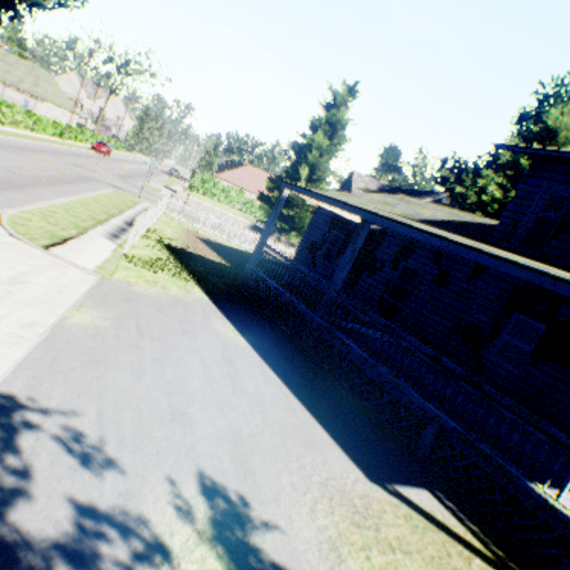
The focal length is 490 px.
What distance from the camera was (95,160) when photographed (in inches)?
1891

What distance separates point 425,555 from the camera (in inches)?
278

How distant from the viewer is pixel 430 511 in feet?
27.7

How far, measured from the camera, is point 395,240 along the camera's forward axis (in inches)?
796

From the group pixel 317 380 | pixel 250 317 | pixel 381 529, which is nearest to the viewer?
pixel 381 529

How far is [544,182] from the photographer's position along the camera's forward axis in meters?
16.0

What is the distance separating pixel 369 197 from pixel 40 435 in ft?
73.9

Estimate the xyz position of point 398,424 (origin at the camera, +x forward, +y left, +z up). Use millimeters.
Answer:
(11395, -2499, -3173)

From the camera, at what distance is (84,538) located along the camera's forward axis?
4388 millimetres

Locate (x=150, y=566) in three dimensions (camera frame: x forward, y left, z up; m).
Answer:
(4.48, 1.30, -2.69)

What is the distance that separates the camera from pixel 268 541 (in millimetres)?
5676

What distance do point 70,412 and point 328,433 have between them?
512 centimetres

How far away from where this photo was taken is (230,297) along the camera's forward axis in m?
16.8

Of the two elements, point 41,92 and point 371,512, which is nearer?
point 371,512

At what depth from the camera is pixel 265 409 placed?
9.24 metres

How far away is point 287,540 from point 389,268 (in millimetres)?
15151

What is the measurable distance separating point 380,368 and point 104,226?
11.9 meters

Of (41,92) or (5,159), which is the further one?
(41,92)

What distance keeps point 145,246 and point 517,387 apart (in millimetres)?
13331

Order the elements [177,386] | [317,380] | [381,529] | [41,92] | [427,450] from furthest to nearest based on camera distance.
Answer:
[41,92]
[317,380]
[427,450]
[177,386]
[381,529]

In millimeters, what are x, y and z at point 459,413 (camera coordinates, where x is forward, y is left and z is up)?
(11668, -3897, -2956)

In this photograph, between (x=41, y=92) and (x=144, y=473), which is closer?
(x=144, y=473)

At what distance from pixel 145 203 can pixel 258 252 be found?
15488 millimetres
